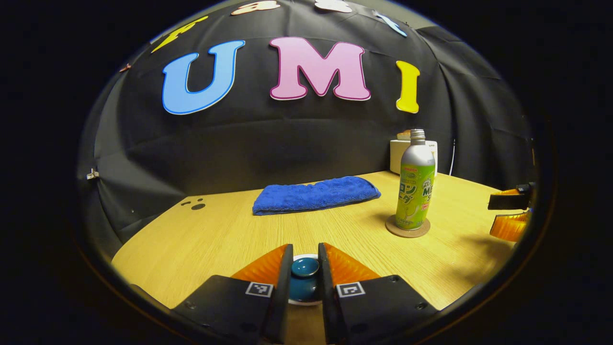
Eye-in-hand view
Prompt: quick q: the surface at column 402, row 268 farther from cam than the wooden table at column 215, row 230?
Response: no

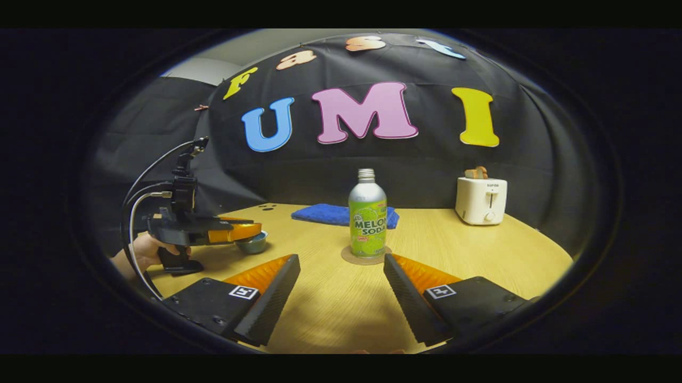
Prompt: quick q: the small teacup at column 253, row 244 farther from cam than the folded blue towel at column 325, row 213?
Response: no

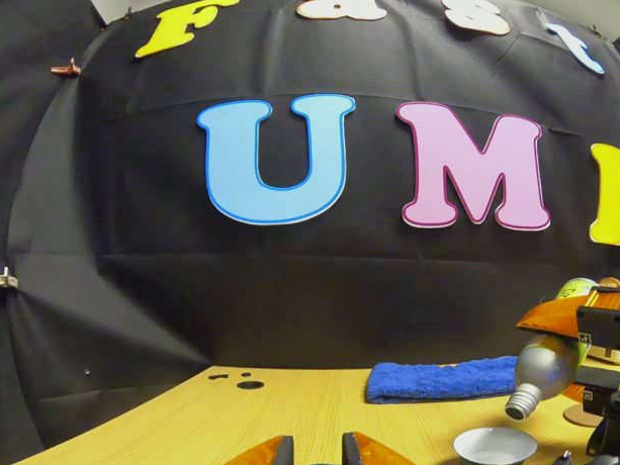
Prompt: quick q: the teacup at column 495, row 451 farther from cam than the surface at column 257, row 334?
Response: no

